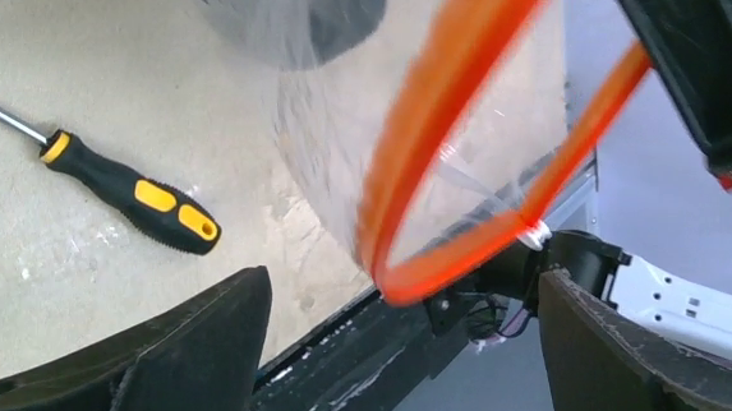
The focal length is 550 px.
fingertip-to-black-and-yellow screwdriver lateral offset: Left 13.6 centimetres.
end effector to the black-and-yellow screwdriver axial: 10.8 centimetres.
